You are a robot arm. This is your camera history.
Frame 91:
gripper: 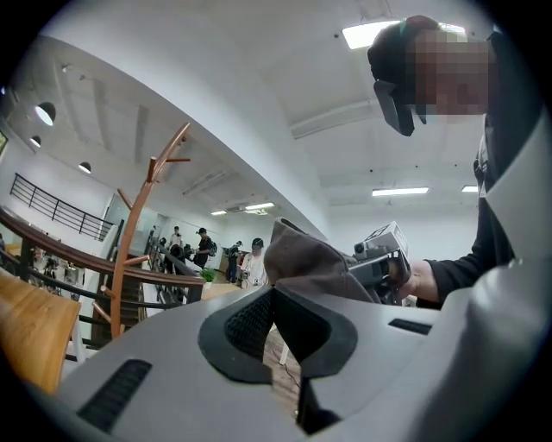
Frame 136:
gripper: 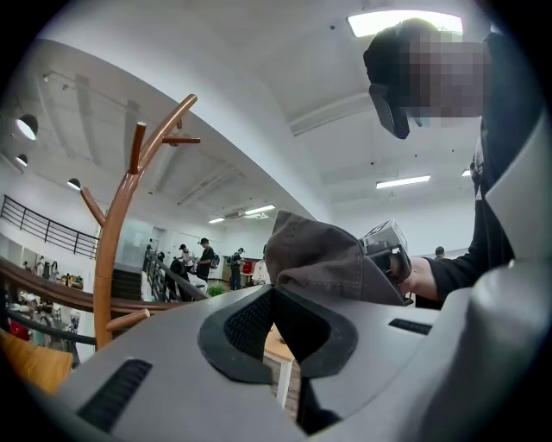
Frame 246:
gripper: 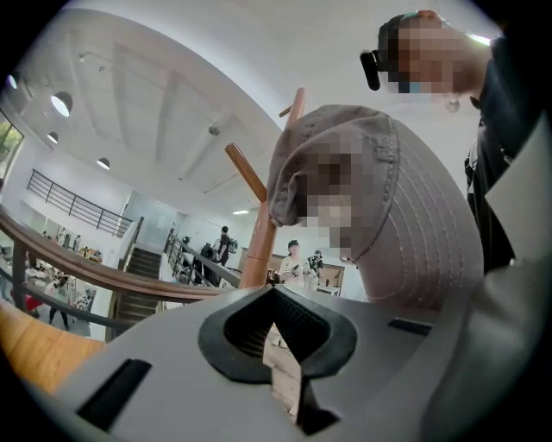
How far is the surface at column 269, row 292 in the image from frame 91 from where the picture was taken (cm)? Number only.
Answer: 9.4
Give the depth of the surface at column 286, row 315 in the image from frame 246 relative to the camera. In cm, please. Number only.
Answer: 6.7
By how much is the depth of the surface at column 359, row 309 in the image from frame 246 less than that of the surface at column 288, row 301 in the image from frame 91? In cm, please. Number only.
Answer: 3.5
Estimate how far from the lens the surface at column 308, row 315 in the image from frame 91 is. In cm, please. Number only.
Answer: 6.6
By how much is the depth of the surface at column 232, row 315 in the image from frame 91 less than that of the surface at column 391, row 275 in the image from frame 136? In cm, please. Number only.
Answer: 10.7
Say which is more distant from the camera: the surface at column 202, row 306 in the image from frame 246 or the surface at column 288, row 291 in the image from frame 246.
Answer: surface at column 288, row 291 in the image from frame 246
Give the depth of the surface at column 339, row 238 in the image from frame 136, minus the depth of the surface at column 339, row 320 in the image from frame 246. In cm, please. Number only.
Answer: 5.5
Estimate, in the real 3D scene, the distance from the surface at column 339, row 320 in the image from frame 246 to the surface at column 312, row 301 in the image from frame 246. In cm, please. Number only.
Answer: 2.0
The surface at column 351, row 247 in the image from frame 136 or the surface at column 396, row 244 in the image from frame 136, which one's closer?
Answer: surface at column 351, row 247 in the image from frame 136
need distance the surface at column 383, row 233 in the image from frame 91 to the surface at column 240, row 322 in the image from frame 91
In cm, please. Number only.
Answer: 26.9
